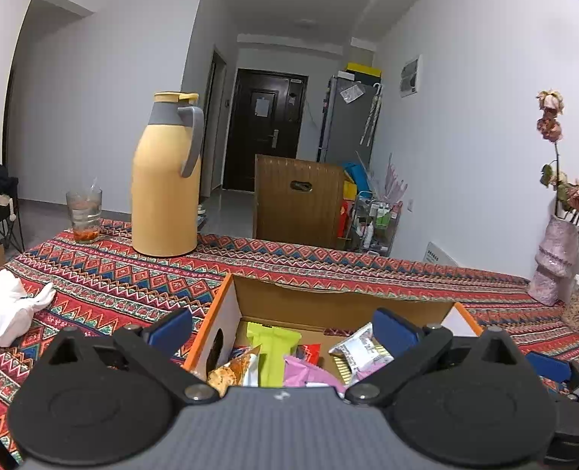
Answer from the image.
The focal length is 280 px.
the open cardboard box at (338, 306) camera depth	361mm
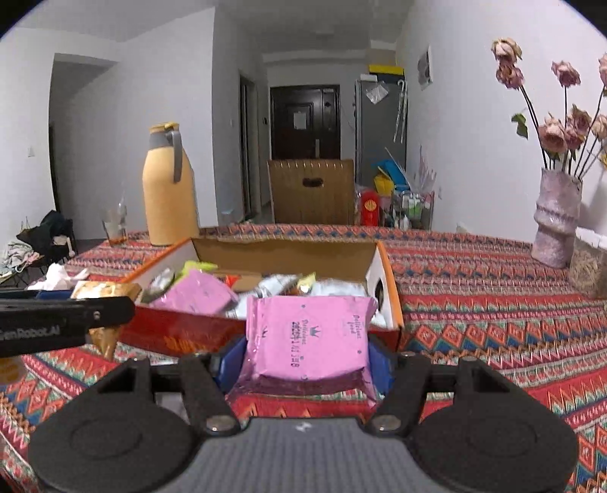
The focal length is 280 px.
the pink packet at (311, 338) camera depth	134mm
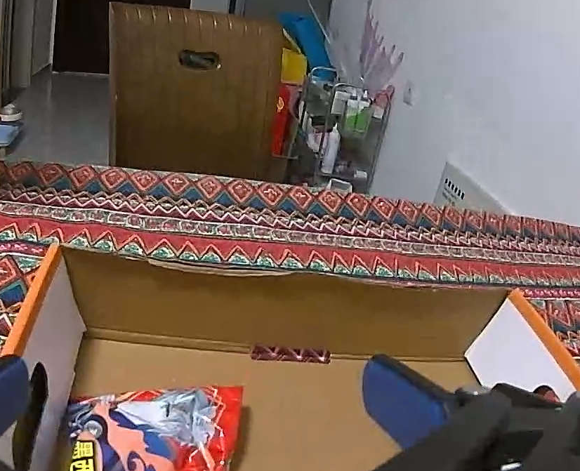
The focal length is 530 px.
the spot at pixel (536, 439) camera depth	86mm
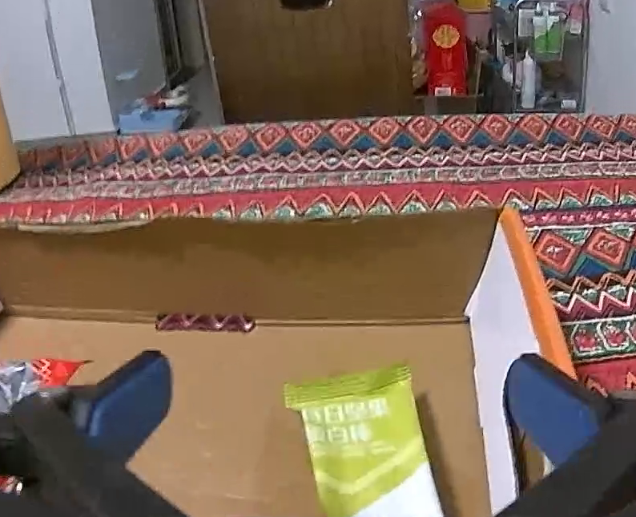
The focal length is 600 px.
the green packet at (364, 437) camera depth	228mm
